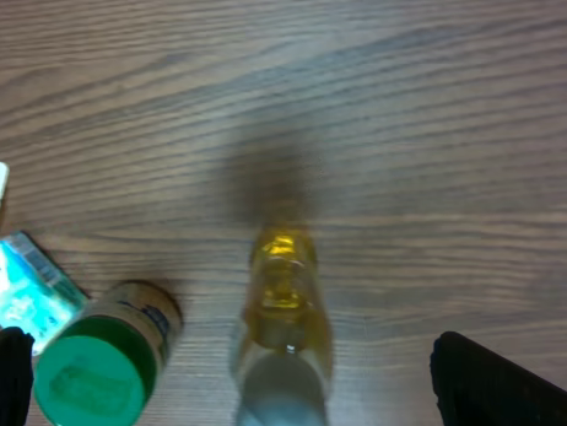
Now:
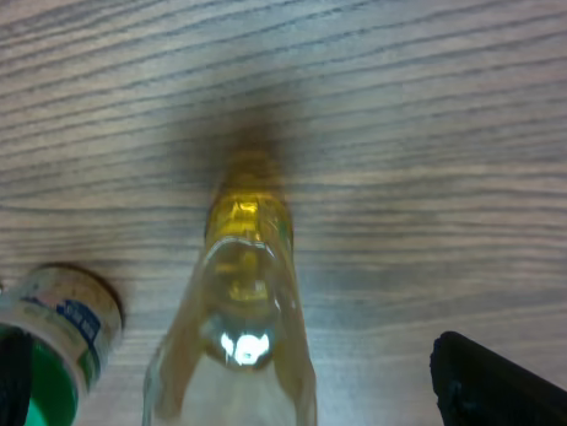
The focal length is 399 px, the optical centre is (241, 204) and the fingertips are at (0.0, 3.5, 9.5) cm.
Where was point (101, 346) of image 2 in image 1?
[169, 342]
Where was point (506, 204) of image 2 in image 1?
[477, 243]
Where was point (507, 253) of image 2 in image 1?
[481, 281]
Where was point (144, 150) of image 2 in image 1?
[206, 197]
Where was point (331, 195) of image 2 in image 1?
[345, 234]
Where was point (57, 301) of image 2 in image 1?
[141, 305]
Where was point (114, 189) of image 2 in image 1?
[183, 225]
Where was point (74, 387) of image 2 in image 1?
[156, 365]
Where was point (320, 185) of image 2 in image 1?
[336, 226]
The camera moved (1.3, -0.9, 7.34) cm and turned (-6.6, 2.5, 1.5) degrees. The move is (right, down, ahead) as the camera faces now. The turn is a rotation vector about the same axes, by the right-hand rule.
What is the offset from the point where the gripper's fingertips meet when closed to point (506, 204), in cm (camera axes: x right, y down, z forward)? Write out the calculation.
In image 1: (477, 243)
Lens distortion: small
Corrected for the turn = (477, 243) rotated by (6.6, -2.5, -1.5) degrees = (454, 191)
Disparity in x = 454 − 506 = -52 px
Pixels from centre = 454 − 241 = 213 px
Depth = (focal length × move right − pixels from centre × move ahead) / disparity = (399 × 1.3 − 213 × 7.34) / (-52) = (518.7 − 1563.42) / (-52) = -1044.72 / (-52) = 20.1 cm
Right of the camera = (x − centre x) × depth / focal length = (506 − 241) × 20.1 / 399 = 13.3 cm
Down from the camera = (y − centre y) × depth / focal length = (204 − 204) × 20.1 / 399 = 0.0 cm
From the fingertips = (right, down, depth) − fingertips = (13.3, 0.0, 20.1) − (0.0, 3.5, 9.5) = (13.3, -3.5, 10.6) cm
Between the fingers? no
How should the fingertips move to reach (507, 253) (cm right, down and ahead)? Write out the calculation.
In image 1: (481, 281)
Lens distortion: small
Corrected for the turn = (481, 281) rotated by (6.6, -2.5, -1.5) degrees = (456, 227)
Disparity in x = 456 − 507 = -51 px
Pixels from centre = 456 − 241 = 215 px
Depth = (focal length × move right − pixels from centre × move ahead) / disparity = (399 × 1.3 − 215 × 7.34) / (-51) = (518.7 − 1578.1) / (-51) = -1059.4 / (-51) = 20.8 cm
Right of the camera = (x − centre x) × depth / focal length = (507 − 241) × 20.8 / 399 = 13.9 cm
Down from the camera = (y − centre y) × depth / focal length = (253 − 204) × 20.8 / 399 = 2.6 cm
From the fingertips = (right, down, depth) − fingertips = (13.9, 2.6, 20.8) − (0.0, 3.5, 9.5) = (13.9, -0.9, 11.3) cm
Between the fingers? no
